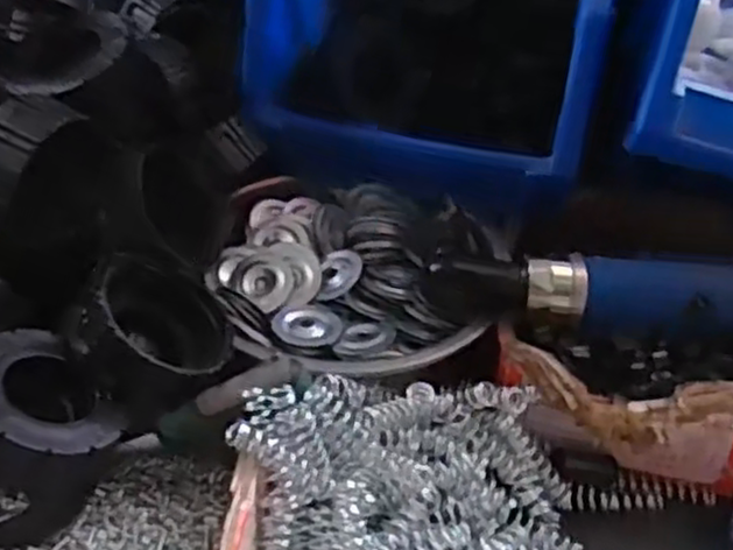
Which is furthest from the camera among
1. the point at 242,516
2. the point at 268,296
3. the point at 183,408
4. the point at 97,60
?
the point at 268,296

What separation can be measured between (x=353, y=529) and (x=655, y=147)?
23.0 cm

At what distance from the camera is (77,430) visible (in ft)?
1.120

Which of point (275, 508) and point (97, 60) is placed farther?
point (97, 60)

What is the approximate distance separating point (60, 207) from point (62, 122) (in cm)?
3.8

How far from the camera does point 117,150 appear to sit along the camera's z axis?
39.3cm

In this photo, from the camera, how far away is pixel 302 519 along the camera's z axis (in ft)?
1.183

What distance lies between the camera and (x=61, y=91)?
412mm

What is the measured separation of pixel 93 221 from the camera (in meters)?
0.391

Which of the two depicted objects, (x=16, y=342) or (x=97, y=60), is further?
(x=97, y=60)

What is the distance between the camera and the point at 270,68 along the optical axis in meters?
0.495

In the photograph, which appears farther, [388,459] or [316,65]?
[316,65]

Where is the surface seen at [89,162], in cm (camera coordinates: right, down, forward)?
(-12.6, -5.1, 38.6)

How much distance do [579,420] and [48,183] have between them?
0.270 meters

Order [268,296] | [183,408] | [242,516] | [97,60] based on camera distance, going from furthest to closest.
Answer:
[268,296] > [97,60] > [183,408] > [242,516]

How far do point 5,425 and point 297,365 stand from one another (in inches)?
4.67

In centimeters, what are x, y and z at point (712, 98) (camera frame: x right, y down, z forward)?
(17.0, -8.7, 41.8)

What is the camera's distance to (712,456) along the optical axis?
0.425m

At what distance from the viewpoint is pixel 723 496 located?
43.0 centimetres

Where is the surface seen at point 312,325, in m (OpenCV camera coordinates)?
(-0.028, 0.027, 0.447)

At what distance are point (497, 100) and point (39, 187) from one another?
0.297 m

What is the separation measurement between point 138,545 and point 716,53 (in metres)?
0.416

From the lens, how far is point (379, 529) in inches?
14.51
